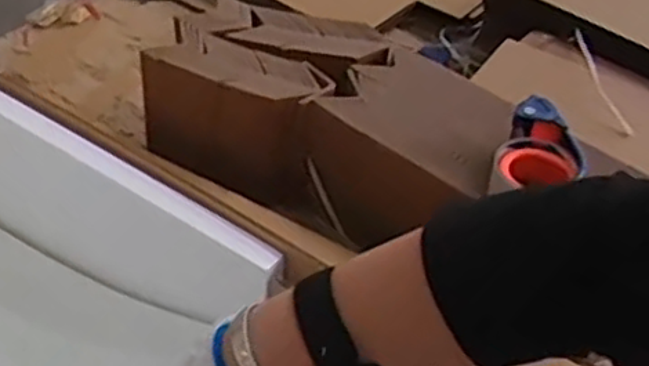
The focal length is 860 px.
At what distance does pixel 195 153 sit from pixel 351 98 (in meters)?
0.223

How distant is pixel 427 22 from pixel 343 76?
58.7cm

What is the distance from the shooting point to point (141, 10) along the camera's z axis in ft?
4.927

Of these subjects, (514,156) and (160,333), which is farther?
(514,156)

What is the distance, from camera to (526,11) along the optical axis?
4.802 feet

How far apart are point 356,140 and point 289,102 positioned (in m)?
0.096

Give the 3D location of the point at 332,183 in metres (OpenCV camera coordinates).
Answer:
(0.009, 0.000, 1.052)

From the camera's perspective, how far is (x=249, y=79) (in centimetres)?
105.0

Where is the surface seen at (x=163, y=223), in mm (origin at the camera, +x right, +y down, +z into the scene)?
(-136, 34, 727)

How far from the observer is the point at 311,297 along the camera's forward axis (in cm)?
47.3

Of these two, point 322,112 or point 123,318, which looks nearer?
point 123,318

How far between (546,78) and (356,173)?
0.457 metres

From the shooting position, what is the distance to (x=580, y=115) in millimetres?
1310

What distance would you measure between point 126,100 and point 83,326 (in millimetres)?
580

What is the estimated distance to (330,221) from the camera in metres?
1.078

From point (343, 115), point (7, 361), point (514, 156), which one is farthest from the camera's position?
point (343, 115)

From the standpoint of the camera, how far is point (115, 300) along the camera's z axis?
0.802 meters

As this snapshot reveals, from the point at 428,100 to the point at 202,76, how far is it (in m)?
0.281

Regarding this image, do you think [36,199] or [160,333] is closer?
[160,333]

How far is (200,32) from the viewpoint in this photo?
1122 millimetres

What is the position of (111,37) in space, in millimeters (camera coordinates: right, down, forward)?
(-354, -240, 1417)

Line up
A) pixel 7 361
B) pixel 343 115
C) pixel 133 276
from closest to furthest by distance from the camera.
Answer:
pixel 7 361 < pixel 133 276 < pixel 343 115

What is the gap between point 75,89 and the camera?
130.0 centimetres
